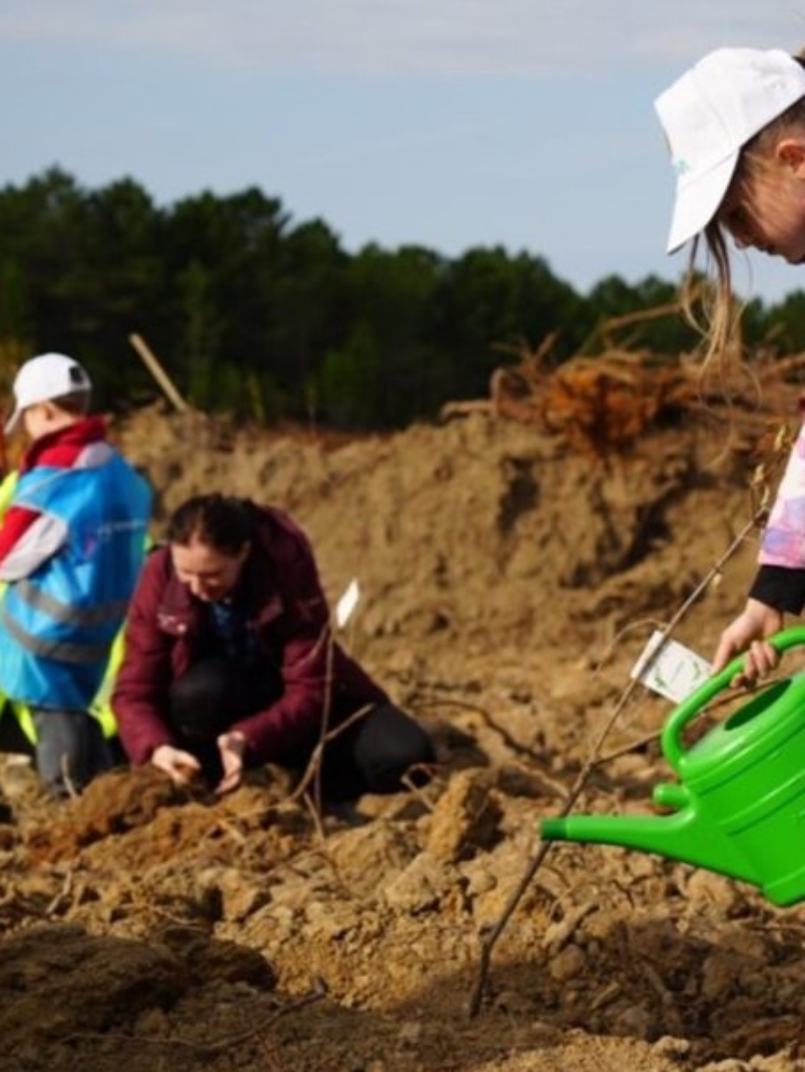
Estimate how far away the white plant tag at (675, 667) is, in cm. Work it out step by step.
Opposite edges: (645, 645), (705, 682)
Real size ≈ 11.8 cm
Size in the image = sqrt((705 - 645)^2 + (682 - 645)^2) = 70 px
Focal length ≈ 2240 px
Depth = focal length * real size / size in the image = 2240 * 11.8 / 70 = 377.6 cm
